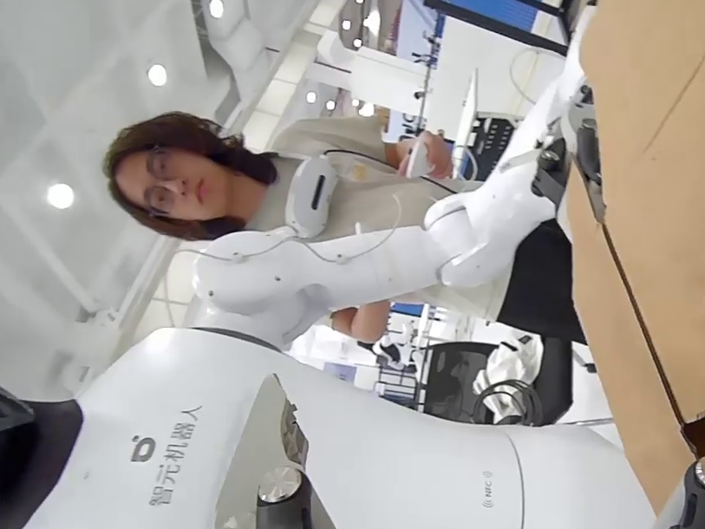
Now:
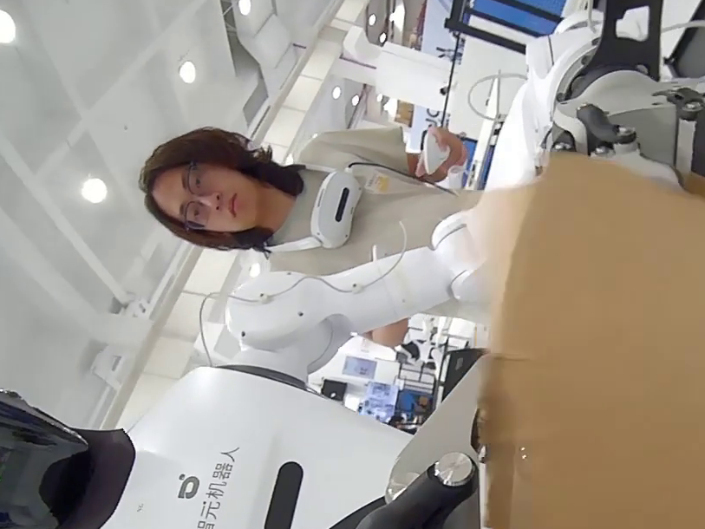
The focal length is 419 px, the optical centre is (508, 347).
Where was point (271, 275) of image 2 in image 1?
[247, 234]
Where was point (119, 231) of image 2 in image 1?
[86, 237]
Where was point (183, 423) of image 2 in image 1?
[139, 384]
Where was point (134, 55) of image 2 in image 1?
[102, 58]
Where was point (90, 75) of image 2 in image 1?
[56, 78]
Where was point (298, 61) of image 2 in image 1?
[271, 64]
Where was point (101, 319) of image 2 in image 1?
[69, 329]
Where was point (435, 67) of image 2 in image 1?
[411, 71]
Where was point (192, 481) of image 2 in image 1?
[148, 443]
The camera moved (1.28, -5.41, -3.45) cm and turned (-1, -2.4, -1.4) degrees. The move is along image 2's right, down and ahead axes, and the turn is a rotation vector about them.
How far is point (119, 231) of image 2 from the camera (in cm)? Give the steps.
Same point in image 1: (86, 237)
Lens distortion: too large to triangulate
Depth by eye ≈ 363.9 cm
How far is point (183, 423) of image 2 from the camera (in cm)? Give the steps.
Same point in image 1: (139, 384)
Lens distortion: small
Corrected for the turn = (139, 384) rotated by (1, 2.4, 1.4) degrees = (169, 367)
Shift in y = 367 - 423 = -56 px
Pixels from centre = 367 - 347 = 20 px
Depth = (focal length · move down - pixels from centre · move ahead) / shift = (419 · (-5.41) - 20 · (-3.45)) / (-56) = (-2266.79 - (-69)) / (-56) = -2197.79 / (-56) = 39.2 cm
